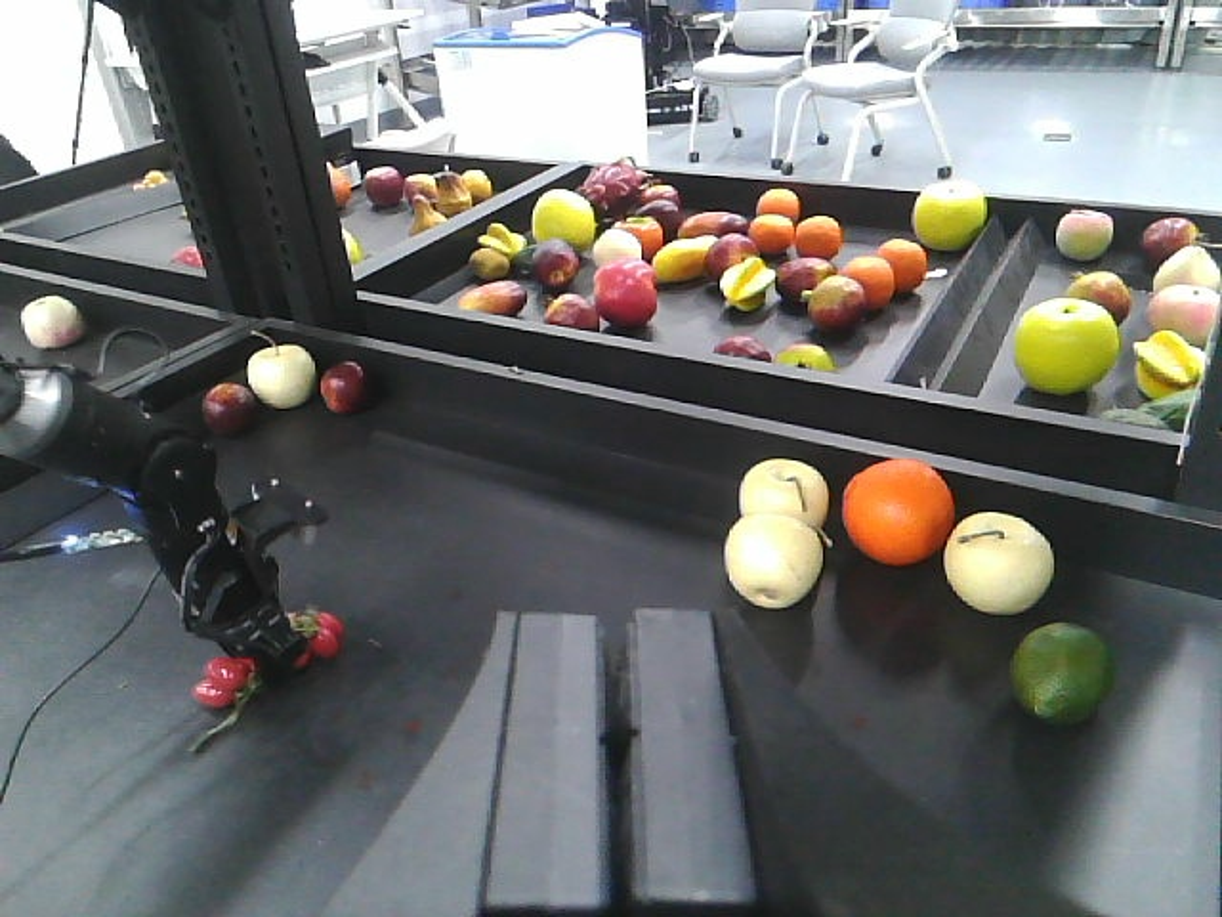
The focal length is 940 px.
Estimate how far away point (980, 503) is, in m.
0.848
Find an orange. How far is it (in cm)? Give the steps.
Location: (898, 511)
Endpoints: (842, 511), (953, 511)
Span in pixels = 953 - 842 = 111 px
Real span ≈ 9.1 cm
Distance from the camera = focal length * real span / span in pixels = 940 * 9.1 / 111 = 77.1 cm
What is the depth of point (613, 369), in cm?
113.5
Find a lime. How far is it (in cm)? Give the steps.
Location: (1062, 669)
Endpoints: (1038, 717), (1084, 627)
Span in pixels = sqrt((1084 - 1038)^2 + (717 - 627)^2) = 101 px
Real span ≈ 7.6 cm
Distance from the camera = focal length * real span / span in pixels = 940 * 7.6 / 101 = 70.7 cm
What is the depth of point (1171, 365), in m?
1.031
